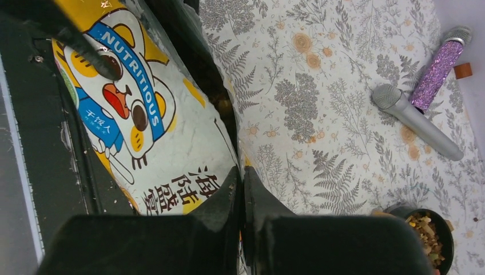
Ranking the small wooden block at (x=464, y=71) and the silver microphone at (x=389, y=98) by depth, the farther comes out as the small wooden block.
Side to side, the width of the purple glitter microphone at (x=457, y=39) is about 3.7 cm.
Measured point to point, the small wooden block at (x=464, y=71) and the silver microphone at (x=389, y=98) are 25.1 cm apart.
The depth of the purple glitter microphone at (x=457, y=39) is 51.8 cm.
